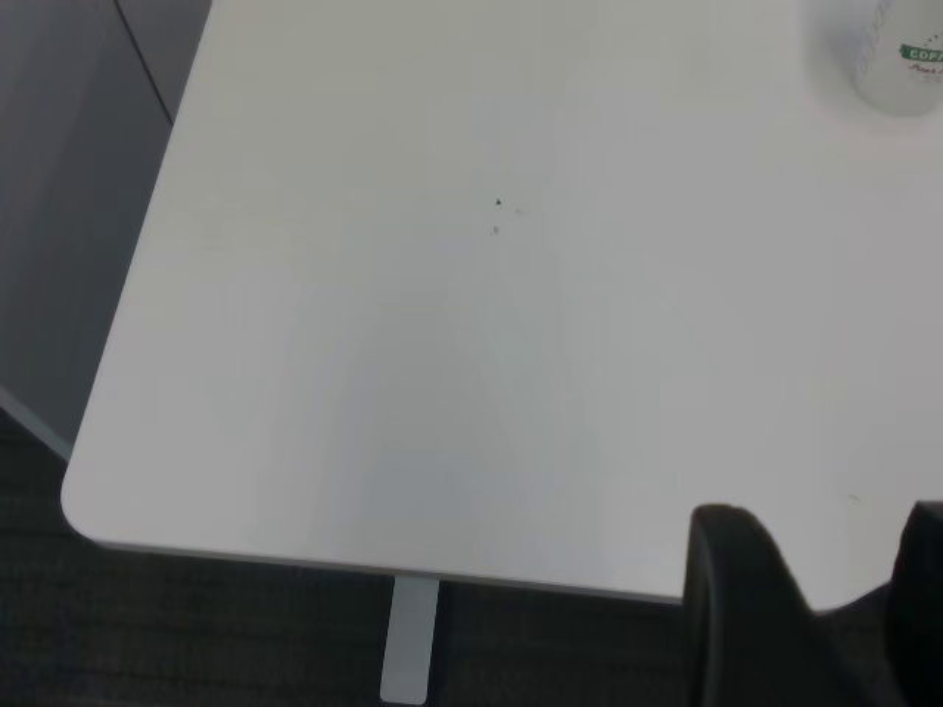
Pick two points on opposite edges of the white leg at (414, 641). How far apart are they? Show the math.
Real span ≈ 6.5 cm
Endpoints: (387, 638), (432, 643)
Span in the image = sqrt((432 - 387)^2 + (643 - 638)^2) = 45 px
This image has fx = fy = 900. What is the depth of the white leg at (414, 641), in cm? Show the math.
Depth = focal length * real span / span in the image = 900 * 6.5 / 45 = 130.0 cm
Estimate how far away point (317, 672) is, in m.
1.292
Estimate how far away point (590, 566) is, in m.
0.468
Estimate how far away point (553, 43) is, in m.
0.622
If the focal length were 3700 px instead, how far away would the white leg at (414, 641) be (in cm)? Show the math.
Depth = focal length * real span / span in the image = 3700 * 6.5 / 45 = 534.4 cm
